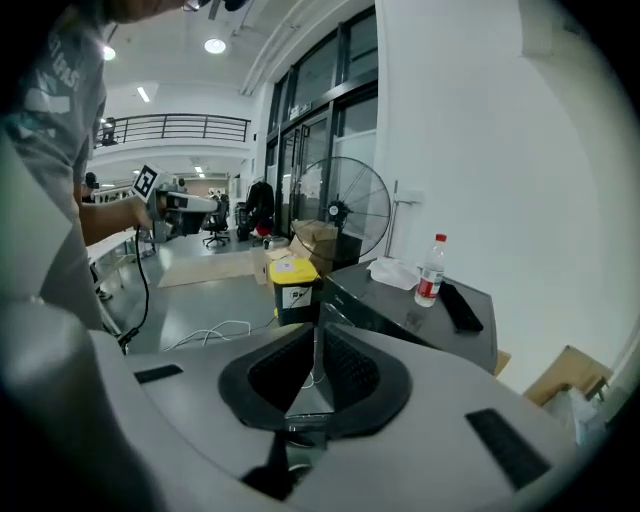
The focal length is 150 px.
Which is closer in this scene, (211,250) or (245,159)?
(211,250)

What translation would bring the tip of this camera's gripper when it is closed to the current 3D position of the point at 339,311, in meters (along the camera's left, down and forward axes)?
(-0.075, 0.160, 0.412)

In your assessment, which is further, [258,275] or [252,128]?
[252,128]

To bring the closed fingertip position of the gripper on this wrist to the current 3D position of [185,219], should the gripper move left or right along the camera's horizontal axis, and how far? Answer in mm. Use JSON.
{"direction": "left", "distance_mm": 269}

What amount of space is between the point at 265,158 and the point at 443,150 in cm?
417.2

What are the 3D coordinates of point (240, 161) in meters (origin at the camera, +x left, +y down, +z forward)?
(2.925, -3.322, 4.684)

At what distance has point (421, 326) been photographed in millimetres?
327

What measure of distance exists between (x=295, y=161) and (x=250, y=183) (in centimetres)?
234.4

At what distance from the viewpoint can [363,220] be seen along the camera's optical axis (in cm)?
120.9

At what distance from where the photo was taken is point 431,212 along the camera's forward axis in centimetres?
81.8

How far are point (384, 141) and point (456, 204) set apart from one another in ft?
2.279

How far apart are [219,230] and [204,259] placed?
3.424ft

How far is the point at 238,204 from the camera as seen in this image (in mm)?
3925

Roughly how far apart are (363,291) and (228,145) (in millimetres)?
5457

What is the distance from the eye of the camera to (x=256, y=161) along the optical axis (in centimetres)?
351.0

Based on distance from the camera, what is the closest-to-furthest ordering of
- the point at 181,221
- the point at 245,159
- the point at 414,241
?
the point at 181,221
the point at 414,241
the point at 245,159

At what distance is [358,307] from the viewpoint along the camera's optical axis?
0.439 m

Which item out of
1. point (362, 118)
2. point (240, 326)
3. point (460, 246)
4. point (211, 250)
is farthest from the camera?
point (211, 250)

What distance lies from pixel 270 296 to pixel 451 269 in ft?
5.784

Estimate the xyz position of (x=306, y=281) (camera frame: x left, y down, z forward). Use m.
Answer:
(0.107, 0.228, 1.151)

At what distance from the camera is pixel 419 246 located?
91.4 centimetres

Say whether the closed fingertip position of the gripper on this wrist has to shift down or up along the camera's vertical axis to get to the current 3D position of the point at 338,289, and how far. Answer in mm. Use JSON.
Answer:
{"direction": "down", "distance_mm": 77}

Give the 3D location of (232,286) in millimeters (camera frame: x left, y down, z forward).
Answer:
(1144, 449, 1785)

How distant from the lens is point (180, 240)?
3108 millimetres

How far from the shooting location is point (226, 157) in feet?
13.020

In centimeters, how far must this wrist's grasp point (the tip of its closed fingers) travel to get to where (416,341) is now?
34.2

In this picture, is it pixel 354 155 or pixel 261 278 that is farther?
pixel 261 278
